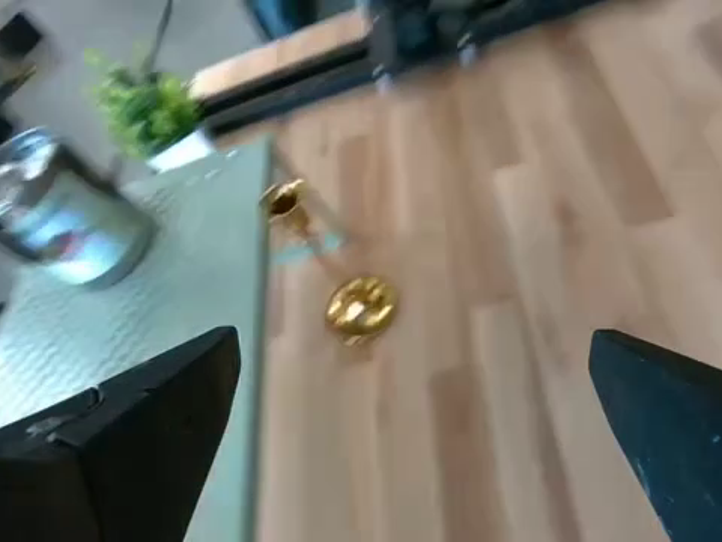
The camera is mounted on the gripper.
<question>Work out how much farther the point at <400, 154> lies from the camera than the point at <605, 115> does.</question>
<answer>7.5 cm</answer>
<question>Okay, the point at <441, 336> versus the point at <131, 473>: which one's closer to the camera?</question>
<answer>the point at <131, 473></answer>
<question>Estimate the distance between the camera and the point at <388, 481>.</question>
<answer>35.8 cm</answer>
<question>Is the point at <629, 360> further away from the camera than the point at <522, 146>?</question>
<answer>no</answer>
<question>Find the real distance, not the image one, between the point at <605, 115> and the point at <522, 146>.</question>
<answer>8.2 cm</answer>
